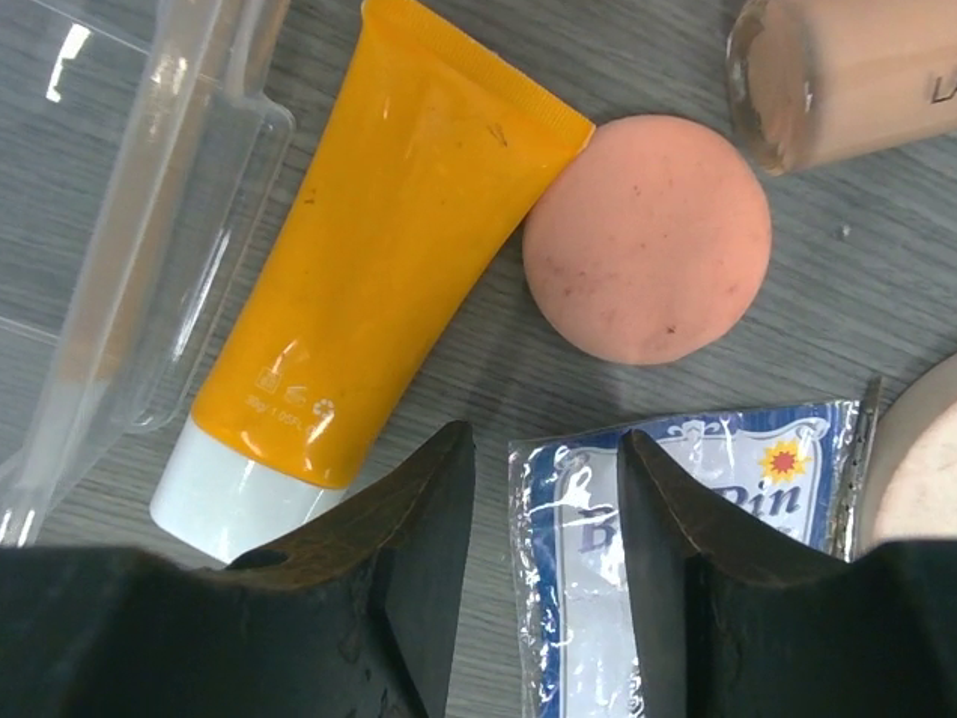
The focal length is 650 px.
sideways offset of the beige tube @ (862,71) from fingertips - 5.3 cm to the right
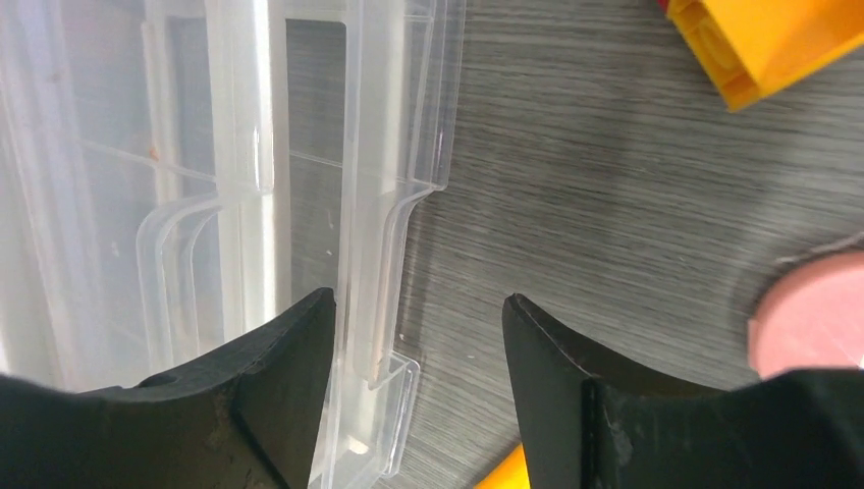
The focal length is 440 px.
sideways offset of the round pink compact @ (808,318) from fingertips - 10.6 cm to the right
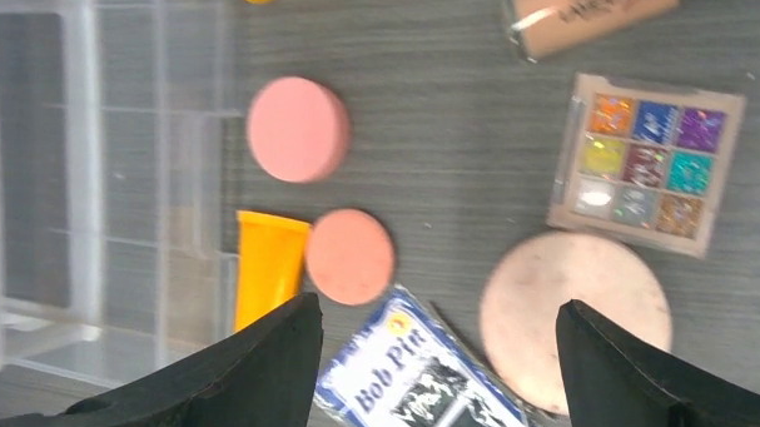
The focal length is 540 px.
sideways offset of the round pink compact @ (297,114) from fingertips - 7.5 cm to the left
